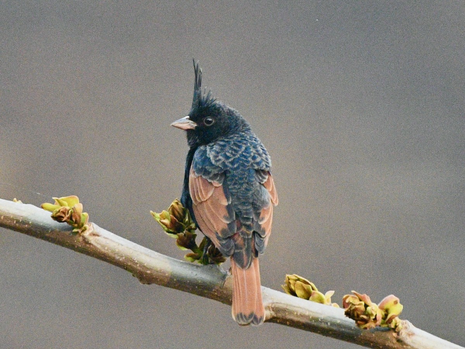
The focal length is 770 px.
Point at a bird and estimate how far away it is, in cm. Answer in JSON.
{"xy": [228, 192], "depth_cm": 49.6}
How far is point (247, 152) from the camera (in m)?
0.520
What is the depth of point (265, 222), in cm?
48.4
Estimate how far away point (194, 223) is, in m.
0.486
